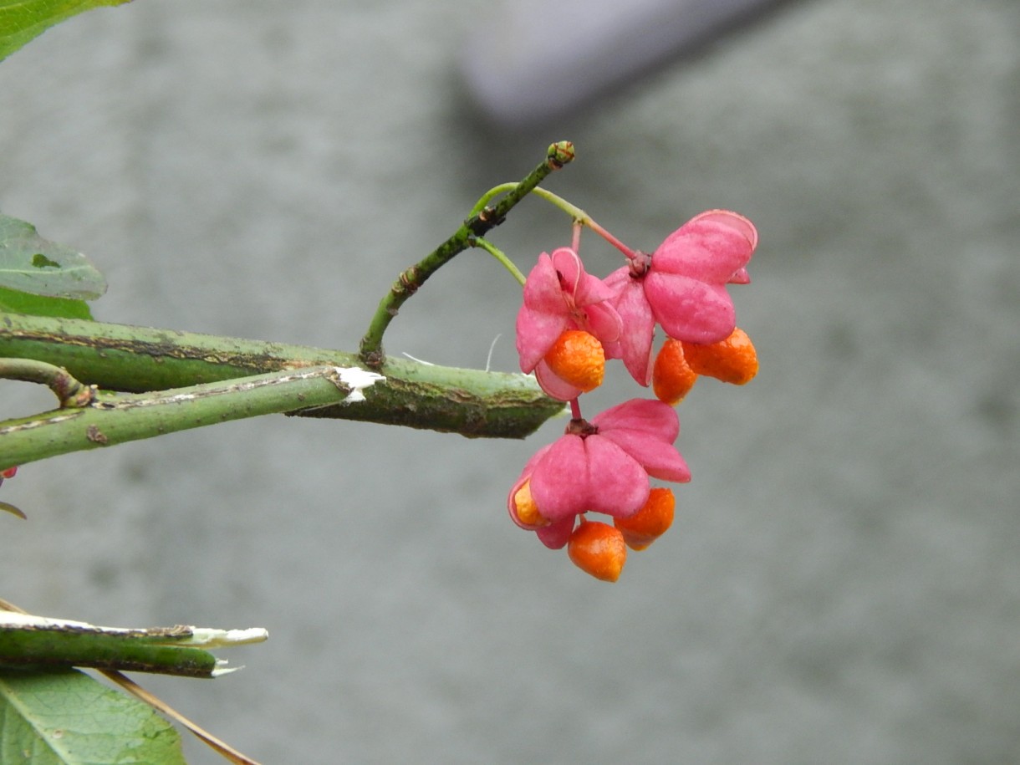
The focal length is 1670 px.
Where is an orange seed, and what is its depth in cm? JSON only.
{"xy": [724, 358], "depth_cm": 15.3}
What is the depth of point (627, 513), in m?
0.154
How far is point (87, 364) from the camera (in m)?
0.145
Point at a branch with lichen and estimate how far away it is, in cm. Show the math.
Position in the image: (456, 247)
Endpoints: (360, 344), (568, 140)
Span in the image = √((568 - 360)² + (344 - 140)²) = 291 px
True span ≈ 2.5 cm
Distance = focal length × true span / span in the image = 1670 × 2.5 / 291 = 14.3 cm
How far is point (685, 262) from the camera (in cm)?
15.1
